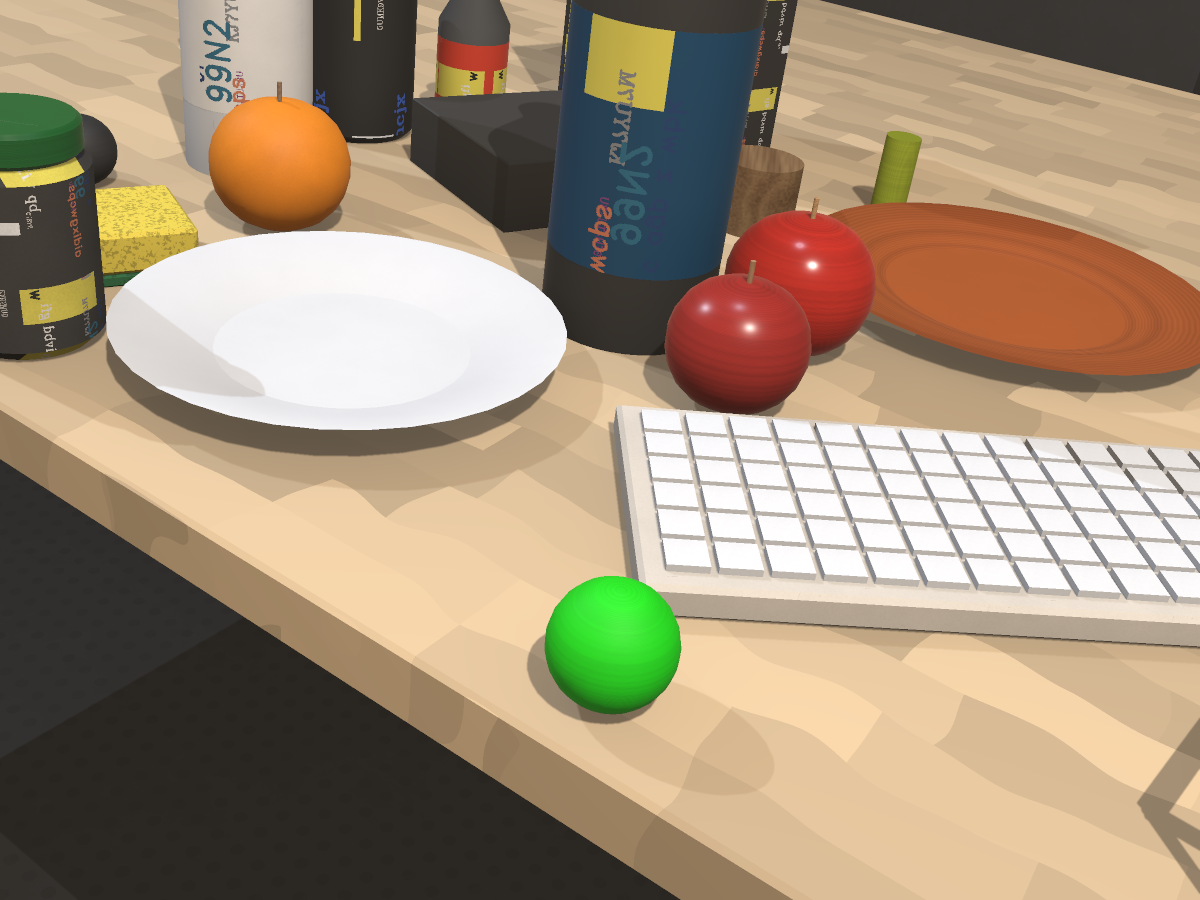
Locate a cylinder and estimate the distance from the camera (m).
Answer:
(763, 186), 0.762 m

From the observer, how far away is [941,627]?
1.502 feet

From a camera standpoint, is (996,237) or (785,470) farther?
(996,237)

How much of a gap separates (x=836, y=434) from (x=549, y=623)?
197mm

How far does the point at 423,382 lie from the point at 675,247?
5.30 inches

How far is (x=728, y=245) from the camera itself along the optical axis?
76.6 cm

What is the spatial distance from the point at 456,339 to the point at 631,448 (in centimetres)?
13.0

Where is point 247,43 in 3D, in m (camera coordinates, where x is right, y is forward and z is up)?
(-0.199, 0.723, 0.230)

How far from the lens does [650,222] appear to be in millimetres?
590

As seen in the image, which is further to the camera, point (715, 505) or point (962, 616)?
point (715, 505)

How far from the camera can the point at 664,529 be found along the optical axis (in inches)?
18.39

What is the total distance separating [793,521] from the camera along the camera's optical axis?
0.482 meters

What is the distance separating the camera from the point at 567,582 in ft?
1.513

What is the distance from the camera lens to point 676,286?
611 mm

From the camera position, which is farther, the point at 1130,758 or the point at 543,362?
the point at 543,362

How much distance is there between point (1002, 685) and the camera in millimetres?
440

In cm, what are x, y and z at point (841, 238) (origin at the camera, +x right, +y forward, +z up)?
(11.5, 61.0, 10.1)

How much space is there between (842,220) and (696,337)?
27.2 centimetres
